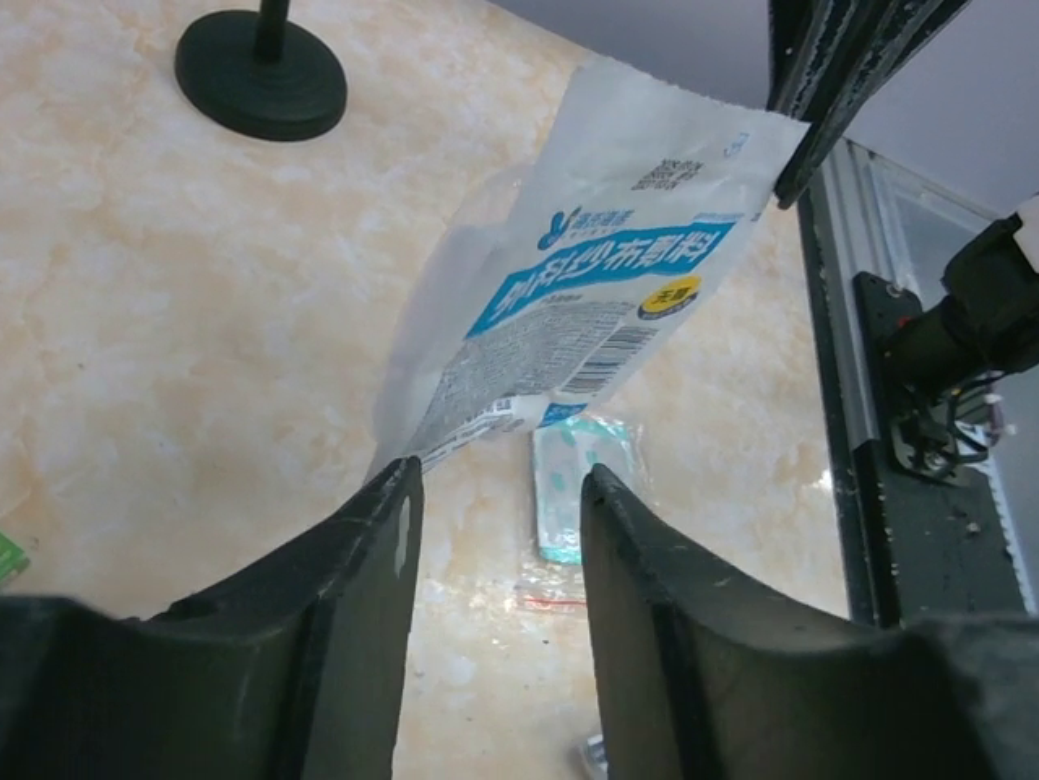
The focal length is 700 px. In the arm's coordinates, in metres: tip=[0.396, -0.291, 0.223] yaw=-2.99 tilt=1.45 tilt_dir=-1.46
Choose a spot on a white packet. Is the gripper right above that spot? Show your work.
White packet: pixel (557, 291)
Spot straight below the gripper: (354, 672)
Error right in the picture ≈ 0.006 m
Error up in the picture ≈ 0.033 m
Picture right, in the arm's axes = (cos(yaw), sin(yaw)) = (cos(-2.99), sin(-2.99)) = (-0.989, -0.151)
Picture up, in the arm's axes = (-sin(yaw), cos(yaw)) = (0.151, -0.989)
Move = error right · picture right + error up · picture up = 0.006 · (-0.989, -0.151) + 0.033 · (0.151, -0.989) = (-0.001, -0.034) m
Target = tip + move = (0.396, -0.291) + (-0.001, -0.034) = (0.395, -0.325) m
Distance to move = √((-0.001)² + (-0.034)²) = 0.034 m
Lined up (within 0.02 m)? 0.034 ≥ 0.02, so no
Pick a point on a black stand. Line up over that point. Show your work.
Black stand: pixel (262, 77)
Spot straight below the gripper: (354, 672)
Error right in the picture ≈ -0.104 m
Error up in the picture ≈ 0.351 m
Picture right, in the arm's axes = (cos(yaw), sin(yaw)) = (cos(-2.99), sin(-2.99)) = (-0.989, -0.151)
Picture up, in the arm's axes = (-sin(yaw), cos(yaw)) = (0.151, -0.989)
Move = error right · picture right + error up · picture up = -0.104 · (-0.989, -0.151) + 0.351 · (0.151, -0.989) = (0.156, -0.331) m
Target = tip + move = (0.396, -0.291) + (0.156, -0.331) = (0.552, -0.622) m
Distance to move = √(0.156² + (-0.331)²) = 0.366 m
Already lined up (within 0.02 m)? 0.366 ≥ 0.02, so no
